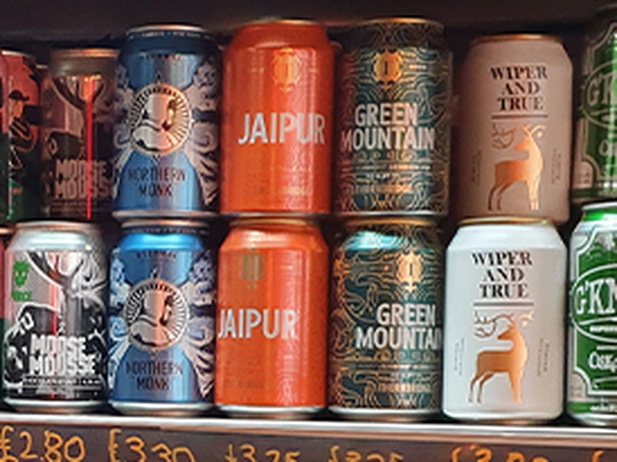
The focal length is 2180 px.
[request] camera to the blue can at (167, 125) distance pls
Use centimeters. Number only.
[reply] 128.8
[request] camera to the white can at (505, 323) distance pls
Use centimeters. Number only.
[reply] 122.6
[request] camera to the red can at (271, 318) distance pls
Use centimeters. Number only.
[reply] 126.3
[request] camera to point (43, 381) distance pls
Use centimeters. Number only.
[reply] 129.4
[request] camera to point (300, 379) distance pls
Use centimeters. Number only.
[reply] 126.5
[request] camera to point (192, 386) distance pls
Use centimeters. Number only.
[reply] 127.9
